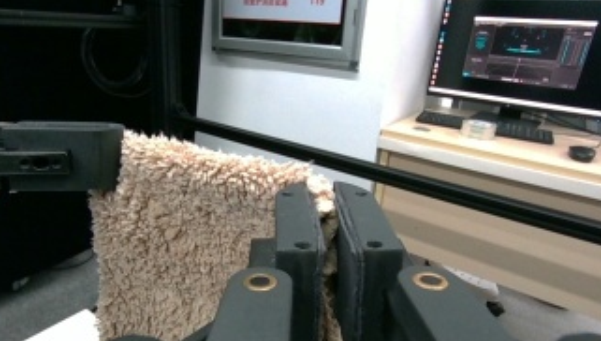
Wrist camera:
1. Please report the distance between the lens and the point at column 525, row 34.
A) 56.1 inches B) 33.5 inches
A
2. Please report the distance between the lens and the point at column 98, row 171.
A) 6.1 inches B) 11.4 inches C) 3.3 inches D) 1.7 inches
A
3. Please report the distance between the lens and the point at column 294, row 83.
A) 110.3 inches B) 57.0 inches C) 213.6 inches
B
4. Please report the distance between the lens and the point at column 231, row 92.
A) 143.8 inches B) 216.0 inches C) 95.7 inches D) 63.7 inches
D
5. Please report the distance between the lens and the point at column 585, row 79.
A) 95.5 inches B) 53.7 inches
B
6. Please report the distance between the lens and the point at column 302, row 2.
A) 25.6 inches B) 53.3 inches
B
